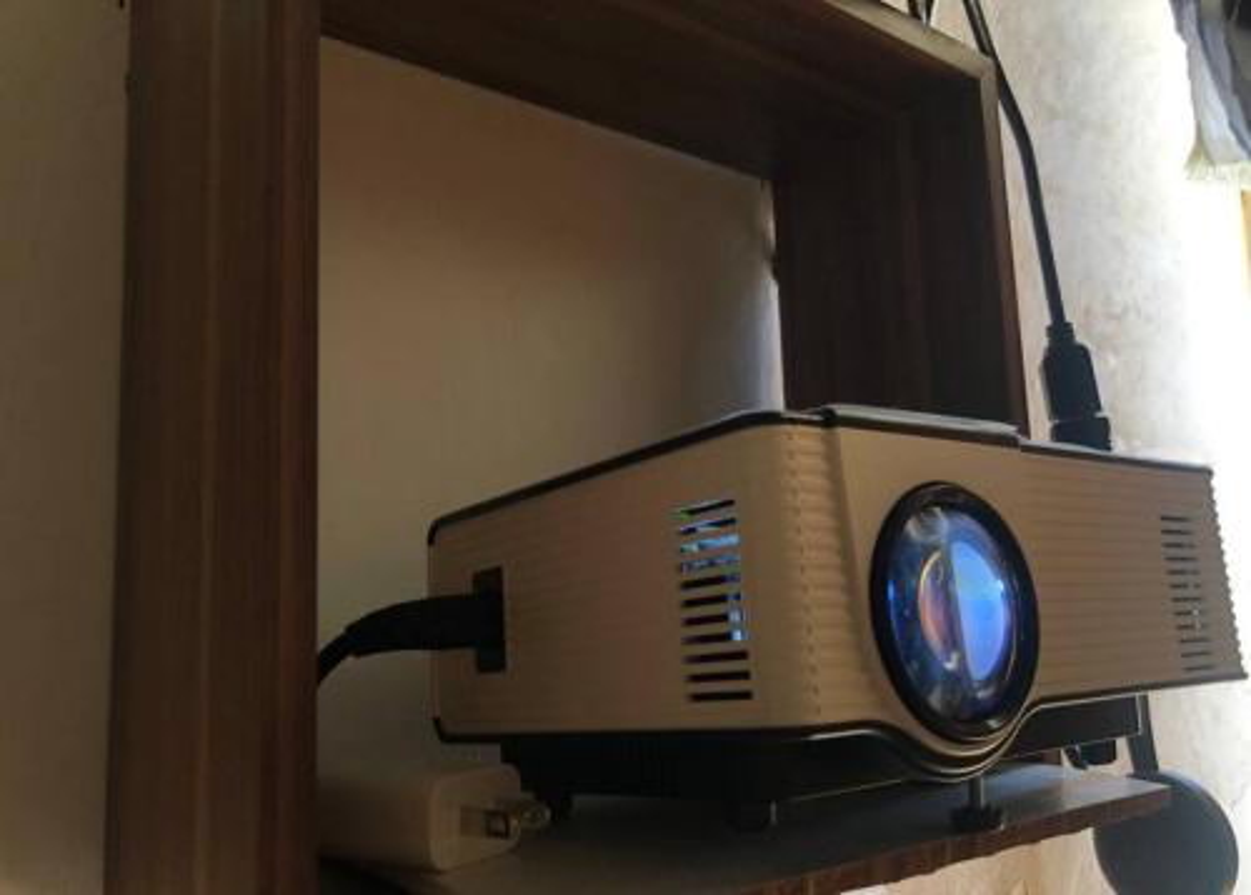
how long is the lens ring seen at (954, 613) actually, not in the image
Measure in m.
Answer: 0.067 m.
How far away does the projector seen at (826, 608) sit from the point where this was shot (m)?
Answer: 0.454 m.
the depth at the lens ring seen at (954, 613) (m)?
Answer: 0.482 m.
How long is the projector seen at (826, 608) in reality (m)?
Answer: 0.205 m.
